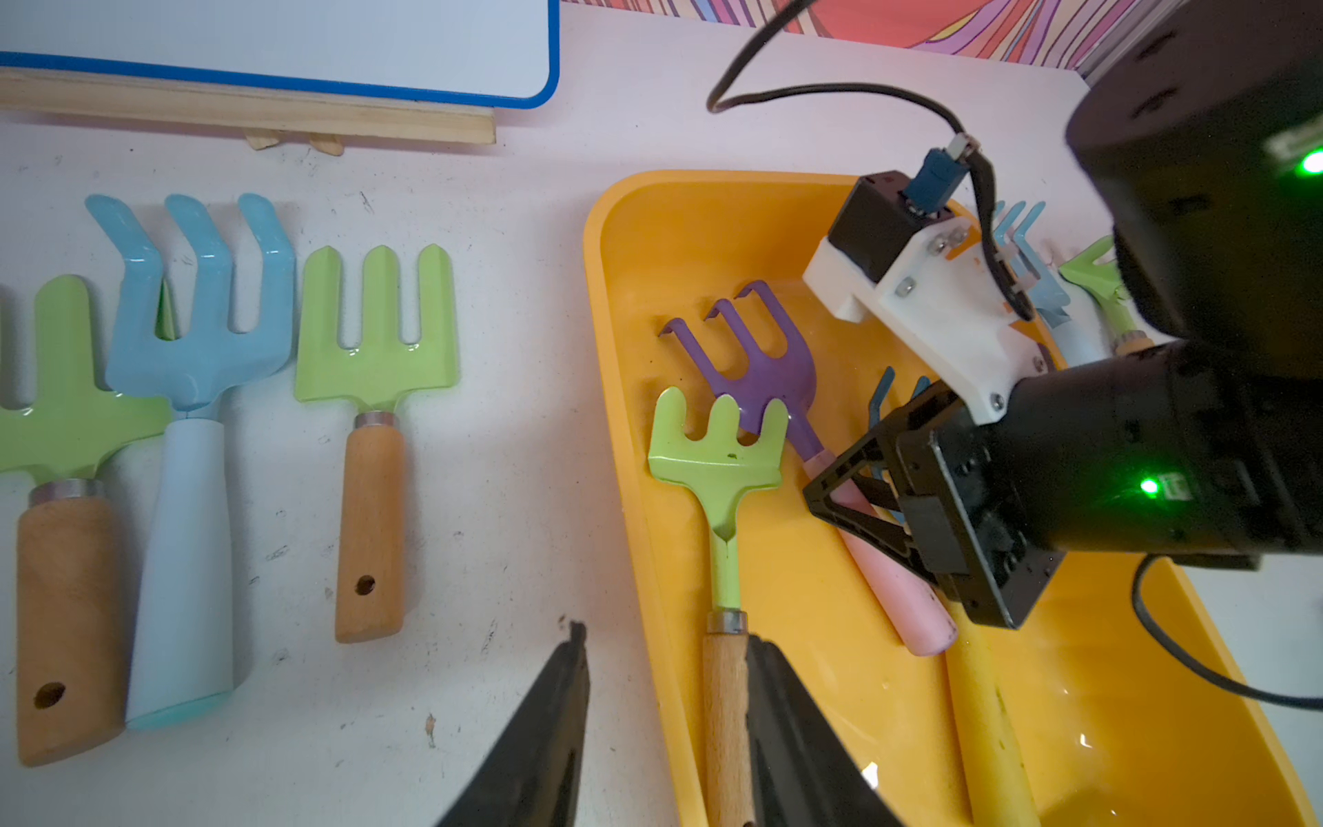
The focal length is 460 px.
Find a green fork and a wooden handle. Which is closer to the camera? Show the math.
Green fork: pixel (369, 374), depth ≈ 22.6 cm
Wooden handle: pixel (369, 584), depth ≈ 17.8 cm
Compare the depths: 17.8 < 22.6
Closer to the camera: wooden handle
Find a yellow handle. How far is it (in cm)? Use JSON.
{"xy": [989, 748], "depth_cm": 21.1}
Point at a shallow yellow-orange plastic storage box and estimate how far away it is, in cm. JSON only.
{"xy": [1141, 745], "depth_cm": 22.3}
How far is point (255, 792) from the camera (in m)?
0.162
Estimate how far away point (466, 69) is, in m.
0.244
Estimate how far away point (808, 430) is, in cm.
26.2
